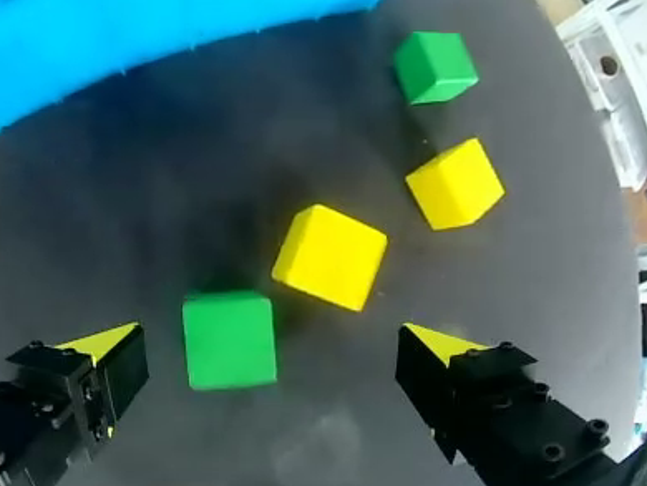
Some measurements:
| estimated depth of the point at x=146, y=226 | 12.5 cm |
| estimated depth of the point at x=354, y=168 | 15.0 cm |
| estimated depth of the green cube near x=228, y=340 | 10.5 cm |
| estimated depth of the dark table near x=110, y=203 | 12.2 cm |
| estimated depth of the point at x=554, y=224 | 18.5 cm |
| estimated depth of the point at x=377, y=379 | 14.6 cm |
